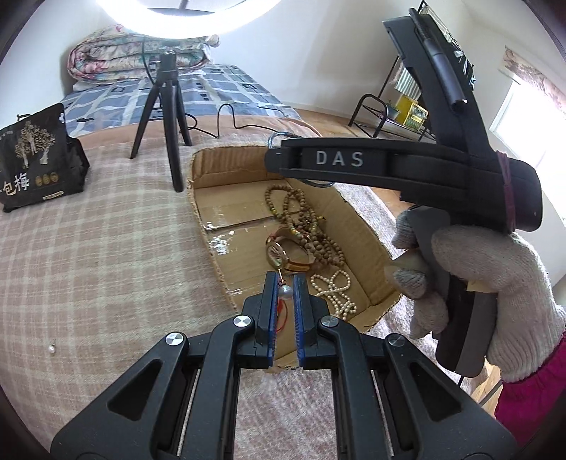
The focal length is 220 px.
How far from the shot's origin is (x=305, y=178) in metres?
0.10

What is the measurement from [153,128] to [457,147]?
1.650 ft

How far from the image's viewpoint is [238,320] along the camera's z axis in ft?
0.26

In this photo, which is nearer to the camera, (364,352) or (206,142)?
(364,352)

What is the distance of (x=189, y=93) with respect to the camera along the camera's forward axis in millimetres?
620

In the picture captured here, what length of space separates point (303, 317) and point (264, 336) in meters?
0.02

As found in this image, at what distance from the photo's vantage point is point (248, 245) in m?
0.26

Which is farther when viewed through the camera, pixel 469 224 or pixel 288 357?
pixel 288 357

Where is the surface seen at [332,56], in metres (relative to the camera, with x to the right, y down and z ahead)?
(0.411, -1.407, 1.413)

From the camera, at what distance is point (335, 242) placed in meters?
0.29

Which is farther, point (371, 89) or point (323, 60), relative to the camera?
point (371, 89)

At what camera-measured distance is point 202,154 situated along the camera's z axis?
259mm

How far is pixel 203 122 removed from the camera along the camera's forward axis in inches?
17.46

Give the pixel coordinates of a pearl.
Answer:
(285,290)

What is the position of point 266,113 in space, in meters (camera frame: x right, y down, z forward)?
(-0.053, -0.340, 0.616)

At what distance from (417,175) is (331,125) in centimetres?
184.3

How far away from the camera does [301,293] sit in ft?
0.33

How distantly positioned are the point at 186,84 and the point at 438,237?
94.8 centimetres
